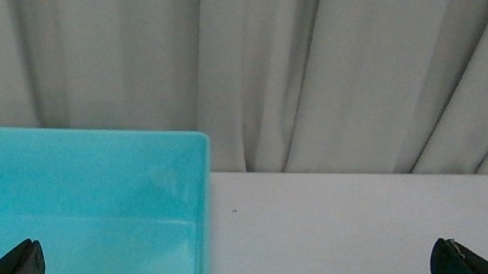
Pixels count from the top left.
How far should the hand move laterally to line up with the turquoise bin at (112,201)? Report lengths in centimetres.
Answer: 8.2 cm left.
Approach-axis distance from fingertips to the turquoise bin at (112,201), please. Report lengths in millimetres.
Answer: 310 mm.
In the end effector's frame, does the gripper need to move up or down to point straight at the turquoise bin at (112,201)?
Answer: Down.
